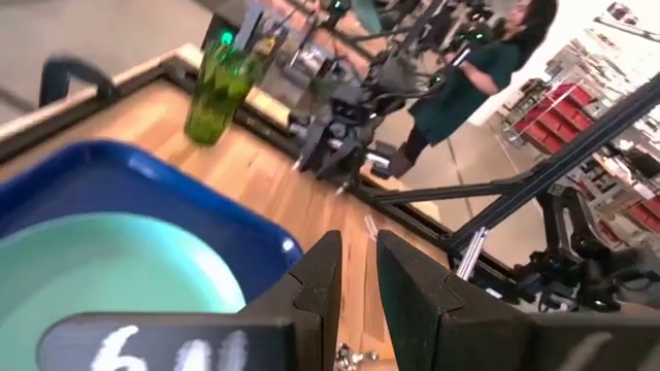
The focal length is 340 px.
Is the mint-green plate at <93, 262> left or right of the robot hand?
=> My answer: left.
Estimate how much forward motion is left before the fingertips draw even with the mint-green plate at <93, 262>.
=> The mint-green plate at <93, 262>: 0.206 m.
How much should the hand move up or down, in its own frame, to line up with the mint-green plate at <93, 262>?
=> It's 0.138 m down in the gripper's frame.
